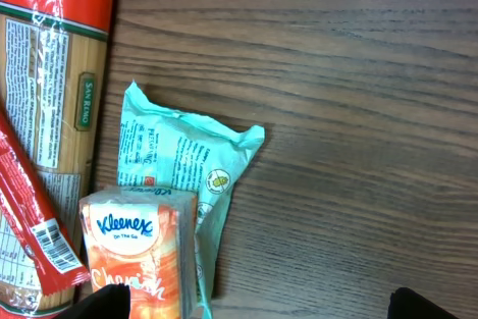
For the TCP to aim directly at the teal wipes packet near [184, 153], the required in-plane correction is 3.9 centimetres to the left and 1.4 centimetres up.
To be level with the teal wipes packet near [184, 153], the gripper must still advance 8.7 centimetres.
